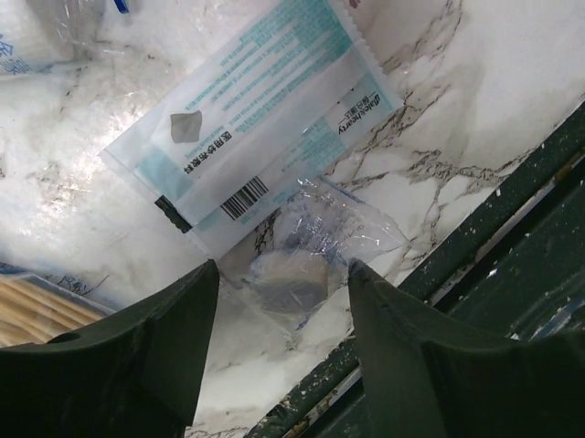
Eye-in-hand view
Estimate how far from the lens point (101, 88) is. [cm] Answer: 12.3
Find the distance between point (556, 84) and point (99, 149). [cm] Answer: 19.4
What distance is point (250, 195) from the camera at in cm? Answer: 14.5
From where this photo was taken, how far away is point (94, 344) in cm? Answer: 6.4
